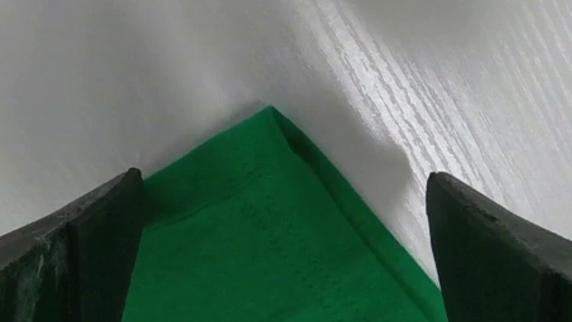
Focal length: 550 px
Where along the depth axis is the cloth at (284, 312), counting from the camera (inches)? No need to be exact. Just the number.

6

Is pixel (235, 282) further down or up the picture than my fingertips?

down

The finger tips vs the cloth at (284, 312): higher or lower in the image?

higher

